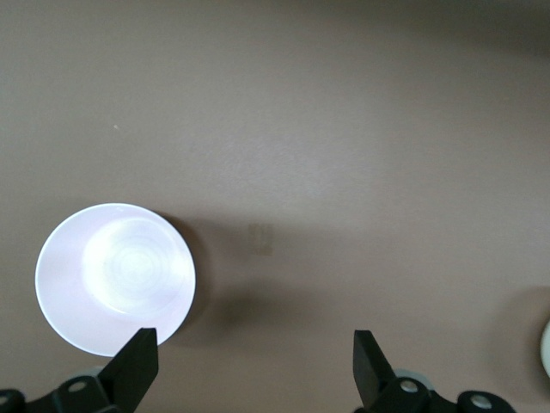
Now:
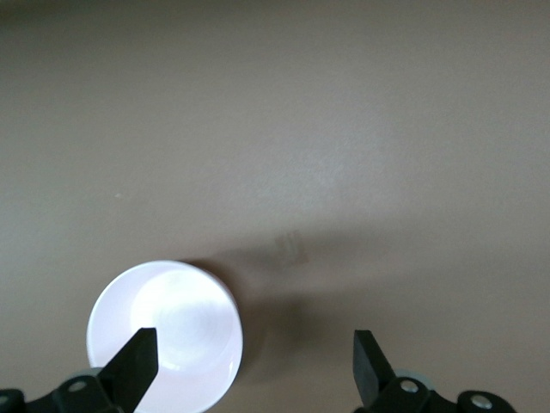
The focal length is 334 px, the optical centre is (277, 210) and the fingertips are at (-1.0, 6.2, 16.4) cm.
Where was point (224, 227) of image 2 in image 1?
[207, 197]
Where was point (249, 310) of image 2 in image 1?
[203, 279]
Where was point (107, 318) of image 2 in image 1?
[63, 243]
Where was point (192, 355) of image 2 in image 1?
[132, 302]
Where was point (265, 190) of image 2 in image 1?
[258, 178]
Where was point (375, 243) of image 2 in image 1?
[333, 260]
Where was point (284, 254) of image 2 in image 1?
[252, 241]
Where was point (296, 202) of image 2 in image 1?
[280, 200]
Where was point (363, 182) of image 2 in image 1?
[344, 205]
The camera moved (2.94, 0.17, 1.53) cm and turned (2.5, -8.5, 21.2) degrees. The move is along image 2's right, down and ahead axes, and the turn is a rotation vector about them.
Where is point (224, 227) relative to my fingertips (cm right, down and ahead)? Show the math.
In image 1: (207, 197)
Lens distortion: small
With the camera's turn undone = (207, 197) rotated by (-2.5, 8.5, -21.2) degrees = (259, 228)
Shift in x = 259 - 224 = 35 px
Pixels from centre = 259 - 277 = -18 px
Depth = (focal length * move right - pixels from centre * move ahead) / shift = (334 * 2.94 - (-18) * 1.53) / 35 = (981.96 - (-27.54)) / 35 = 1009.5 / 35 = 28.8 cm
Right of the camera = (x - centre x) * depth / focal length = (224 - 277) * 28.8 / 334 = -4.6 cm
Down from the camera = (y - centre y) * depth / focal length = (227 - 210) * 28.8 / 334 = 1.5 cm
Offset = (right, down, depth) - fingertips = (-4.6, 1.5, 28.8) - (-1.0, 6.2, 16.4) = (-3.6, -4.7, 12.4) cm
Would closing now pinch that exact spot? no
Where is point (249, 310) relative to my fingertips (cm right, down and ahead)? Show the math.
In image 1: (203, 279)
Lens distortion: small
With the camera's turn undone = (203, 279) rotated by (-2.5, 8.5, -21.2) degrees = (284, 306)
Shift in x = 284 - 249 = 35 px
Pixels from centre = 284 - 277 = 7 px
Depth = (focal length * move right - pixels from centre * move ahead) / shift = (334 * 2.94 - 7 * 1.53) / 35 = (981.96 - 10.71) / 35 = 971.25 / 35 = 27.8 cm
Right of the camera = (x - centre x) * depth / focal length = (249 - 277) * 27.8 / 334 = -2.3 cm
Down from the camera = (y - centre y) * depth / focal length = (310 - 210) * 27.8 / 334 = 8.3 cm
Offset = (right, down, depth) - fingertips = (-2.3, 8.3, 27.8) - (-1.0, 6.2, 16.4) = (-1.3, 2.1, 11.4) cm
Would closing now pinch that exact spot? no
